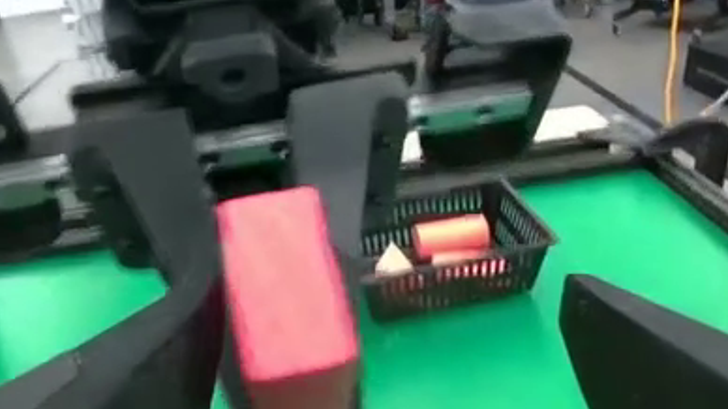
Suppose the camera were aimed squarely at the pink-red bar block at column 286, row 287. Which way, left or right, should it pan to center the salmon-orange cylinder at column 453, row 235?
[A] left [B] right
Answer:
[B]
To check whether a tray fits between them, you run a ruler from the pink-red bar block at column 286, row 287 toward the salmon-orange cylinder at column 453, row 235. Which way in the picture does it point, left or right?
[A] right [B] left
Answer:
[A]
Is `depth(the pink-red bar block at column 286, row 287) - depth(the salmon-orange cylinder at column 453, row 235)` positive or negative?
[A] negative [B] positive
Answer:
[A]
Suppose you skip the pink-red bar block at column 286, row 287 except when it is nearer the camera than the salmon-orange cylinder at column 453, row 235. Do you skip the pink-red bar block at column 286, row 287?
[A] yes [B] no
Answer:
[B]
